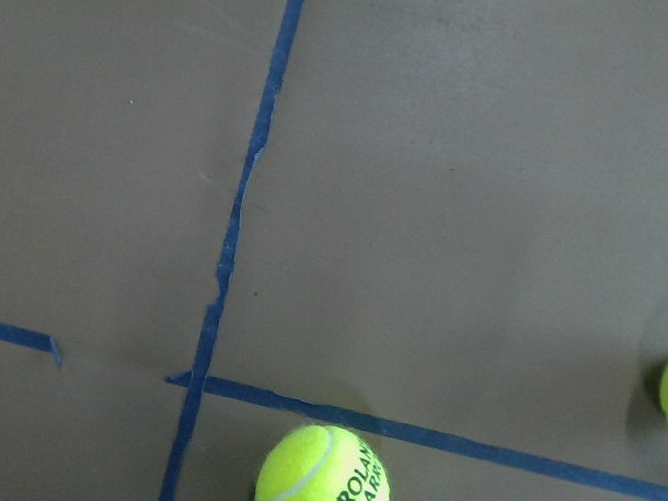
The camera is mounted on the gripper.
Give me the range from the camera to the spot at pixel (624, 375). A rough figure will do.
30 cm.
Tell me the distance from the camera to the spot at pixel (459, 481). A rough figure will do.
30 cm.
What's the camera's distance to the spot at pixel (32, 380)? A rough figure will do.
30 cm.
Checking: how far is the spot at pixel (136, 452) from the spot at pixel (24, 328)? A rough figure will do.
10 cm.
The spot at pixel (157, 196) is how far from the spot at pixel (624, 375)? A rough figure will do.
30 cm.
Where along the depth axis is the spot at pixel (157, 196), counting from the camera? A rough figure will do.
31 cm.
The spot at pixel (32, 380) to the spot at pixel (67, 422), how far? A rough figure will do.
3 cm.
